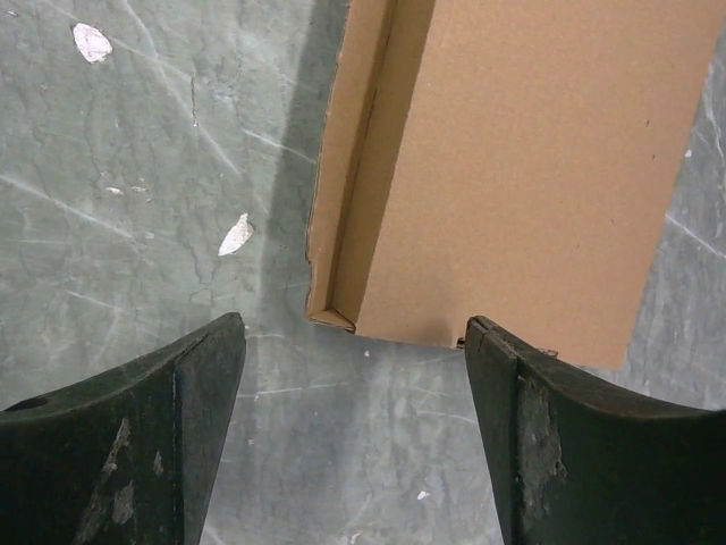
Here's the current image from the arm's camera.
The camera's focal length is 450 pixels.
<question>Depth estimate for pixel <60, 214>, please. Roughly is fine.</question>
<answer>About 0.14 m</answer>
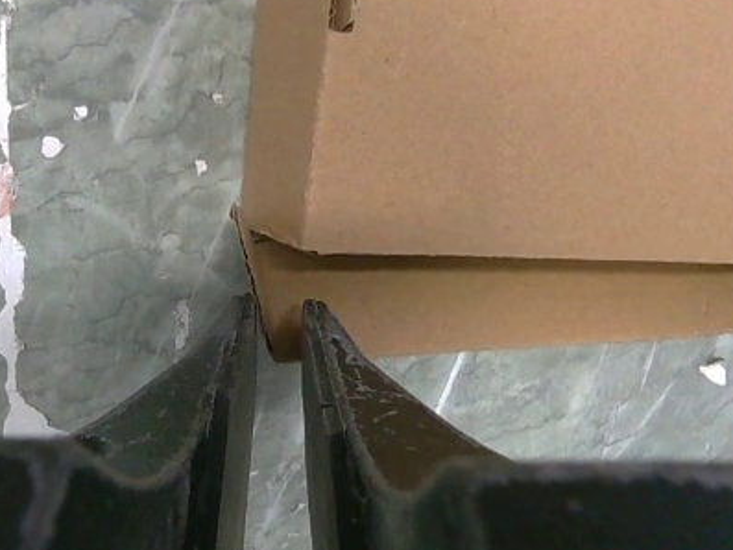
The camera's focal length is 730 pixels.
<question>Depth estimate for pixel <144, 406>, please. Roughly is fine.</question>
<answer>About 0.09 m</answer>
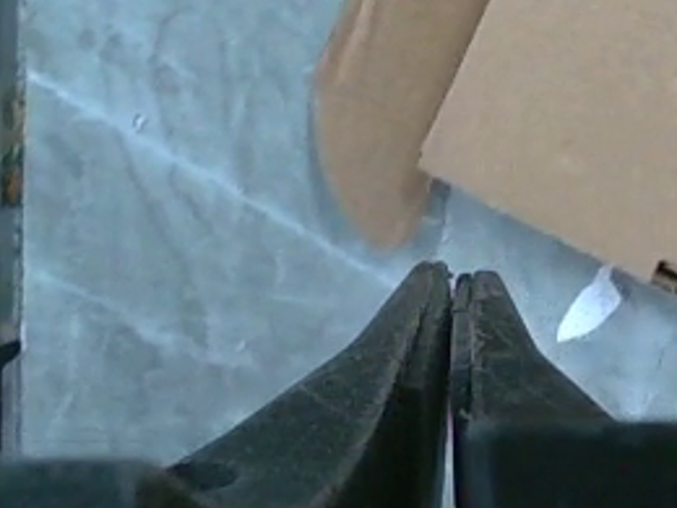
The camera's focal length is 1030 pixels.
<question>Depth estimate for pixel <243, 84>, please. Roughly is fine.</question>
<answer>About 0.20 m</answer>
